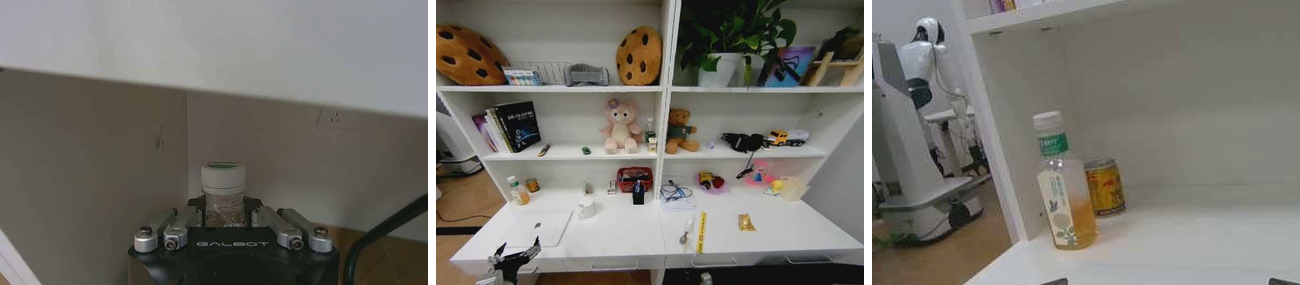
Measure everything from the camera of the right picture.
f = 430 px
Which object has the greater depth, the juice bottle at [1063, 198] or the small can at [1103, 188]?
The small can.
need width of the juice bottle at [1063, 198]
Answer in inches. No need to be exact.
3 inches.
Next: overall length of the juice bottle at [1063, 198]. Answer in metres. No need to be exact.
0.20 metres.
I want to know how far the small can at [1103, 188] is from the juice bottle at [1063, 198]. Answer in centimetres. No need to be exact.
12 centimetres.
